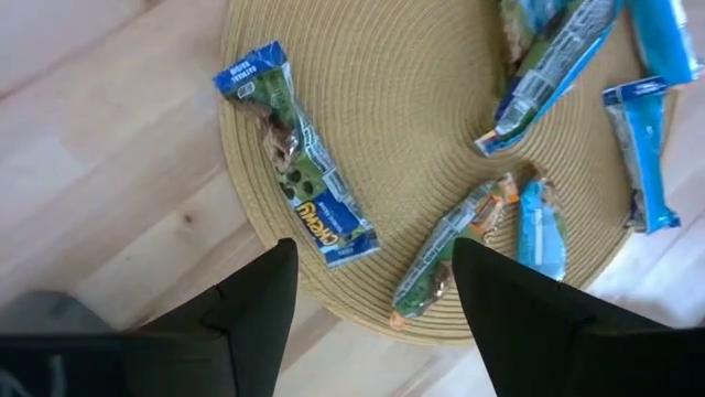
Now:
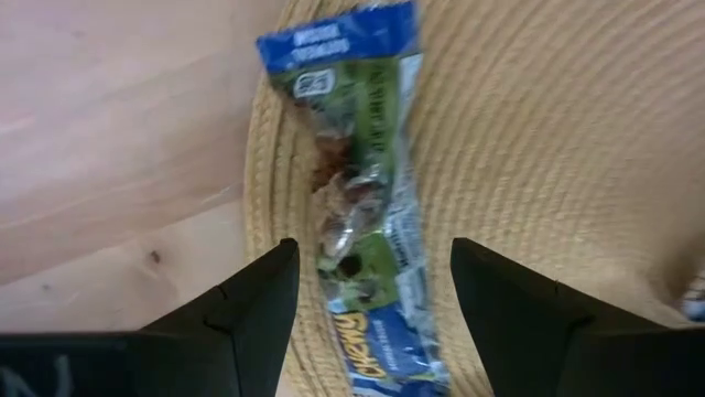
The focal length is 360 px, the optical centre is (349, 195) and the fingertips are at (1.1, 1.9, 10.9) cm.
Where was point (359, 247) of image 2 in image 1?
[296, 166]
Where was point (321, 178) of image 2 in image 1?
[264, 131]
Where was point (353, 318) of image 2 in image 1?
[307, 205]
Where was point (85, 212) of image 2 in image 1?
[142, 203]
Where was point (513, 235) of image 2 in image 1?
[380, 142]
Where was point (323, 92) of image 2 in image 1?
[251, 92]
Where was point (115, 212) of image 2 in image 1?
[159, 198]
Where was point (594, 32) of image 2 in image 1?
[372, 28]
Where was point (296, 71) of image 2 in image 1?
[236, 87]
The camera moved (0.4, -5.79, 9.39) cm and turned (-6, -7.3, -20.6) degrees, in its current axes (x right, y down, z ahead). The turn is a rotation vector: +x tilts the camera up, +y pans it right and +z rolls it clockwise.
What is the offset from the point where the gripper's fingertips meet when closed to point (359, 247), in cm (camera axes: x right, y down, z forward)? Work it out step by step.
In image 1: (296, 166)
Lens distortion: small
With the camera's turn undone = (296, 166) rotated by (6, 7.3, 20.6) degrees = (361, 120)
Disparity in y = 120 - 247 = -127 px
Pixels from centre = 120 - 195 = -75 px
Depth = (focal length · move down - pixels from centre · move ahead) / disparity = (360 · (-5.79) - (-75) · 9.39) / (-127) = (-2084.4 - (-704.25)) / (-127) = -1380.15 / (-127) = 10.9 cm
Right of the camera = (x - centre x) · depth / focal length = (359 - 349) · 10.9 / 360 = 0.3 cm
Down from the camera = (y - centre y) · depth / focal length = (247 - 195) · 10.9 / 360 = 1.6 cm
Offset = (right, down, depth) - fingertips = (0.3, 1.6, 10.9) - (1.1, 1.9, 10.9) = (-0.8, -0.3, 0.0) cm
Between the fingers? yes
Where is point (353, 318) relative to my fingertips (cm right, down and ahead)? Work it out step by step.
In image 1: (307, 205)
Lens distortion: small
With the camera's turn undone = (307, 205) rotated by (6, 7.3, 20.6) degrees = (358, 161)
Disparity in y = 161 - 318 = -157 px
Pixels from centre = 161 - 195 = -34 px
Depth = (focal length · move down - pixels from centre · move ahead) / disparity = (360 · (-5.79) - (-34) · 9.39) / (-157) = (-2084.4 - (-319.26)) / (-157) = -1765.14 / (-157) = 11.2 cm
Right of the camera = (x - centre x) · depth / focal length = (353 - 349) · 11.2 / 360 = 0.1 cm
Down from the camera = (y - centre y) · depth / focal length = (318 - 195) · 11.2 / 360 = 3.8 cm
Offset = (right, down, depth) - fingertips = (0.1, 3.8, 11.2) - (1.1, 1.9, 10.9) = (-1.0, 1.9, 0.3) cm
Between the fingers? no
